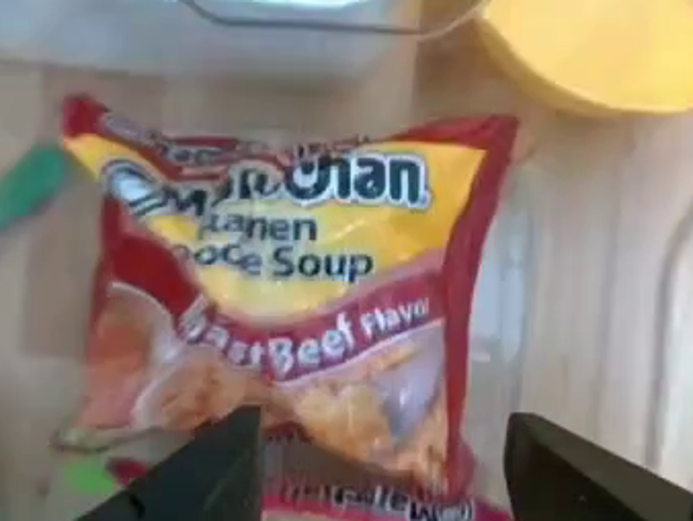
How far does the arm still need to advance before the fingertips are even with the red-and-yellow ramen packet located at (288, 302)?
Approx. 69 millimeters.

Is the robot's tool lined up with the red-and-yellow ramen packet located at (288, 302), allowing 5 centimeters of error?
yes

